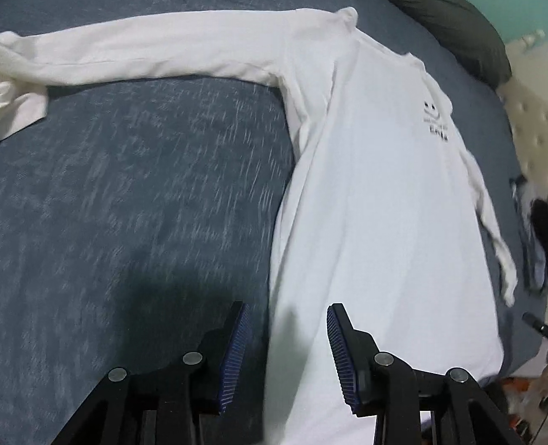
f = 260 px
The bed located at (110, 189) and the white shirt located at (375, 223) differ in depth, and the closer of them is the bed.
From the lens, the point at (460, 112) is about 19.9 in away.
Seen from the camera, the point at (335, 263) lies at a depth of 8.5 in.
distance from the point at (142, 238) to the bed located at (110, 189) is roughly 1.6 in
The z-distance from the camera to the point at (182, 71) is 7.5 in.
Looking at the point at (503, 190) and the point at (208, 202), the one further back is the point at (503, 190).
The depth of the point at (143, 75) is 6.8 in.
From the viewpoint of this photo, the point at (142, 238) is 6.0 in away.
